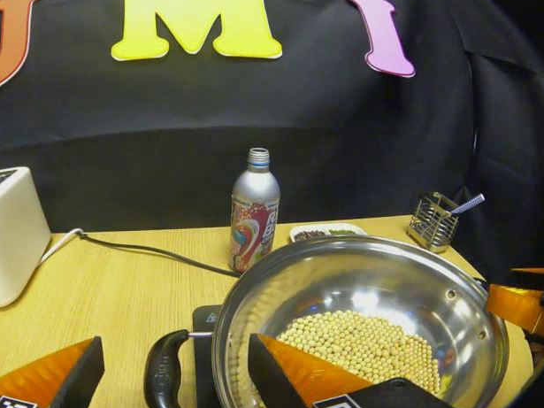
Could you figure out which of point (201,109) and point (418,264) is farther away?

point (201,109)

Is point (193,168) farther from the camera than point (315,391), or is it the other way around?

point (193,168)

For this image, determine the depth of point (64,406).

0.053 metres

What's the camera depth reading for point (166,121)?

0.504 metres

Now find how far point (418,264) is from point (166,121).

0.496 metres

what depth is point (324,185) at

0.654 metres

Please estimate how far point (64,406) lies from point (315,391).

0.095 metres

